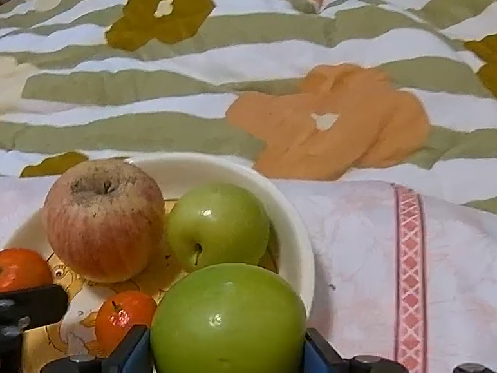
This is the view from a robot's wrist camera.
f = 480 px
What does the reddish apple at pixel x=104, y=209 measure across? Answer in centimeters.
~7 centimeters
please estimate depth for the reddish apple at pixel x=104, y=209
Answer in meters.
~0.25 meters
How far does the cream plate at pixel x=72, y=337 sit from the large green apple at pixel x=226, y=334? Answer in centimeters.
~18 centimeters
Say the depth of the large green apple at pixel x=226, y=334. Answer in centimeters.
~12 centimeters
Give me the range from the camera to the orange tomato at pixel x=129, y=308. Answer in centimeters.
~24 centimeters
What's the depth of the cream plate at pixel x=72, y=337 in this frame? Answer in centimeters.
~27 centimeters
